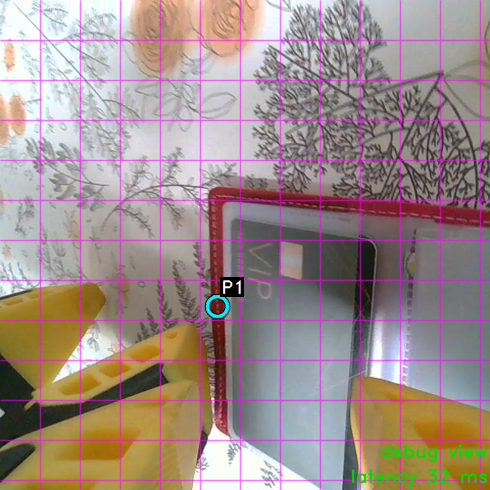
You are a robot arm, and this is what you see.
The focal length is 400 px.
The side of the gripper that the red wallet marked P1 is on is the left.
